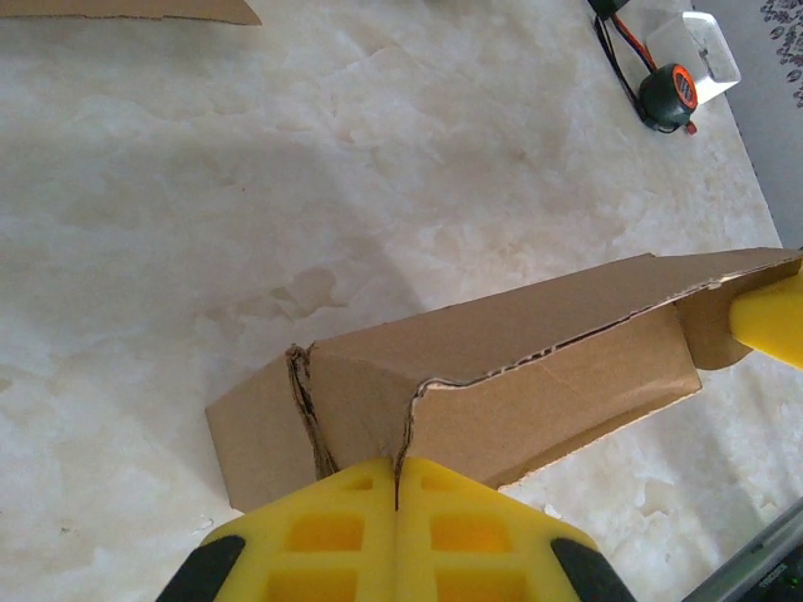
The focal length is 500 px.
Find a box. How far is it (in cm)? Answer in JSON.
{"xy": [456, 366], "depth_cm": 8.9}
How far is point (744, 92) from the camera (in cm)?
64.5
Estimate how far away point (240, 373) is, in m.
0.255
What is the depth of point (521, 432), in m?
0.161
